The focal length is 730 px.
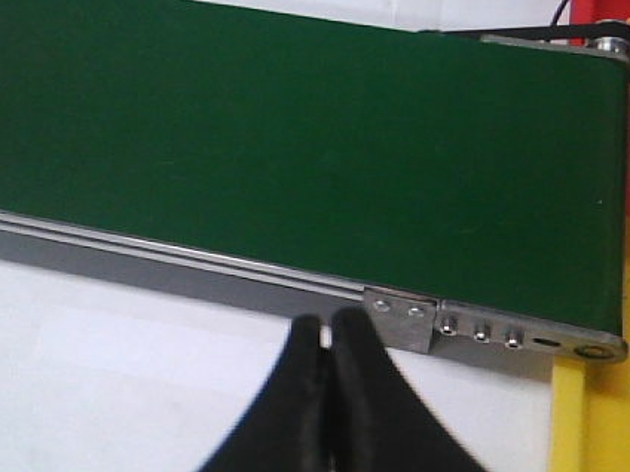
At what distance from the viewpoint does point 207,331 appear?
1.299ft

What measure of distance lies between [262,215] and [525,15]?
251mm

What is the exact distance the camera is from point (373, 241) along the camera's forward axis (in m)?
0.335

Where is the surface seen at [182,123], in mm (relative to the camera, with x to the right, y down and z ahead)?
(-67, -57, 368)

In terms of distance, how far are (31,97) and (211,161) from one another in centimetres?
10.6

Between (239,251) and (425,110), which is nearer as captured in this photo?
(239,251)

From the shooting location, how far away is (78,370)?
39.1 cm

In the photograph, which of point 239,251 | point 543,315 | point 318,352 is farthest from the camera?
point 239,251

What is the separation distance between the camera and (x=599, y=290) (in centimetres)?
31.9

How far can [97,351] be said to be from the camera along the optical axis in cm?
39.5

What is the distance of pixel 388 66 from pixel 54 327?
22.6 cm

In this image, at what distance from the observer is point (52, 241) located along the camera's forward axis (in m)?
0.362

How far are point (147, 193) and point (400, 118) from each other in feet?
0.425

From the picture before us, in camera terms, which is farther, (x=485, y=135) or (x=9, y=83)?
(x=9, y=83)

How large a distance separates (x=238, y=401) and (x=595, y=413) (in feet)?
0.572

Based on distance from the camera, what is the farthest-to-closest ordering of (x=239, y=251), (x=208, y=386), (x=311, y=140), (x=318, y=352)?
(x=208, y=386), (x=311, y=140), (x=239, y=251), (x=318, y=352)

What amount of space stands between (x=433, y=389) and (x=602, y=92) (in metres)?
0.172

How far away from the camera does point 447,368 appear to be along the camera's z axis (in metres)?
0.380

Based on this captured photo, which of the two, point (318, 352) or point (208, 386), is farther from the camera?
point (208, 386)

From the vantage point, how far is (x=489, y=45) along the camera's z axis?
37.9cm

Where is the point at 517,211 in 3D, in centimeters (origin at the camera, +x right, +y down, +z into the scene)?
(9.4, -1.1, 33.8)

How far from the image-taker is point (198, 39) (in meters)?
0.391

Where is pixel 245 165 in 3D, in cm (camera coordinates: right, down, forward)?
(-3.4, -3.4, 35.6)
